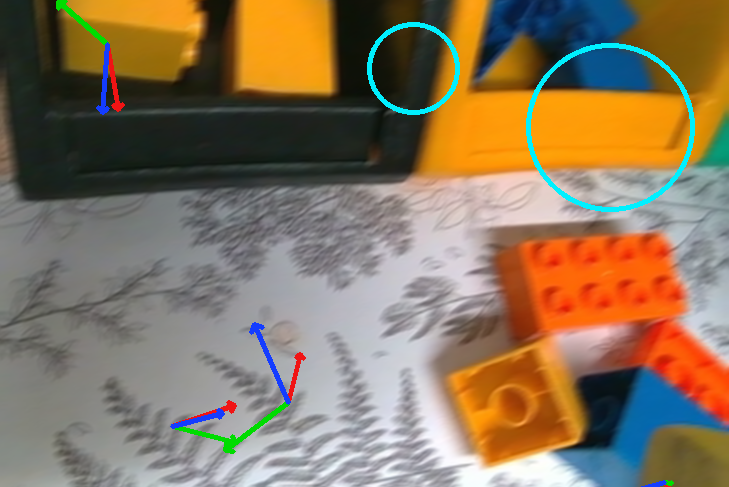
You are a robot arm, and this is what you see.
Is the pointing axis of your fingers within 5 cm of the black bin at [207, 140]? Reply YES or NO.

YES

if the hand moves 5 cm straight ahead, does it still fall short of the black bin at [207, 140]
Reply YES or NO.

YES

